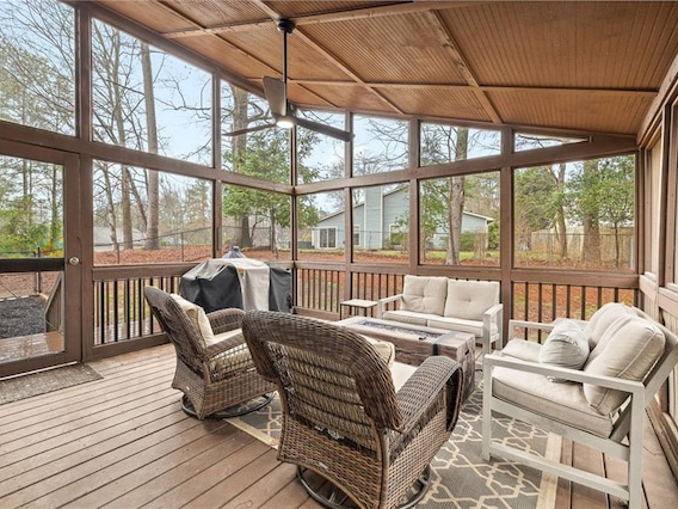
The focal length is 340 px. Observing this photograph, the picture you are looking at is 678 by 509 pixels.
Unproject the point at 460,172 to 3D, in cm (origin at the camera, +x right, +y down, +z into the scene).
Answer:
(169, -115, 478)

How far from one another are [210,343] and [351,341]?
156 cm

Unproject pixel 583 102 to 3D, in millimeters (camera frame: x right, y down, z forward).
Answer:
(2289, -1431, 3247)

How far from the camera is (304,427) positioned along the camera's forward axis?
184 centimetres

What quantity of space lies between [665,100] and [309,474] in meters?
3.52

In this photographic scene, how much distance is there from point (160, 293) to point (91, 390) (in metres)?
1.52

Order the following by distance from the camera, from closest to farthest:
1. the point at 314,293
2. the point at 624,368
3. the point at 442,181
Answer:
1. the point at 624,368
2. the point at 442,181
3. the point at 314,293

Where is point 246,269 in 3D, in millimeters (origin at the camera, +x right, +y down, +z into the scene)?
(-1244, 199, 4477)

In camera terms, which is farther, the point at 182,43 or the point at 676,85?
the point at 182,43

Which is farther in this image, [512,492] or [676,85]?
[676,85]

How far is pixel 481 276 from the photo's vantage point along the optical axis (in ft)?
15.3

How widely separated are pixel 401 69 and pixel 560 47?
4.96 ft

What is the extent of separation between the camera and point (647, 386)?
1.81 m

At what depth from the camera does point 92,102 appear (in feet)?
12.6

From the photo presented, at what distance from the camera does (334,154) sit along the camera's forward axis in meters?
5.98

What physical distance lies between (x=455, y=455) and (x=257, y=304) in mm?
3044

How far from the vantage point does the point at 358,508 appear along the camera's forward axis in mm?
1765

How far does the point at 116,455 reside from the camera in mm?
2130

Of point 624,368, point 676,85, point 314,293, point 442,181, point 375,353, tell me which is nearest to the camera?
point 375,353

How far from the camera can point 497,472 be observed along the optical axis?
2.05 meters

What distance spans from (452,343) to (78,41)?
5098 millimetres

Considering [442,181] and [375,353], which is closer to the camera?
[375,353]

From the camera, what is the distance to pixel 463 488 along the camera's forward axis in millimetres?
1906
